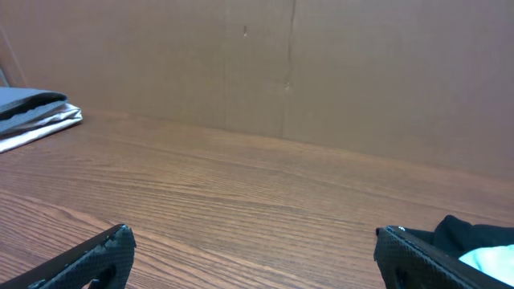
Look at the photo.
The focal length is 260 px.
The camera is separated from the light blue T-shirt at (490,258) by two hundred ninety-five millimetres.
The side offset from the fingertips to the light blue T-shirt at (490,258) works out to two hundred sixty-seven millimetres to the right.
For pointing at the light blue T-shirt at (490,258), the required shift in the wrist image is down.
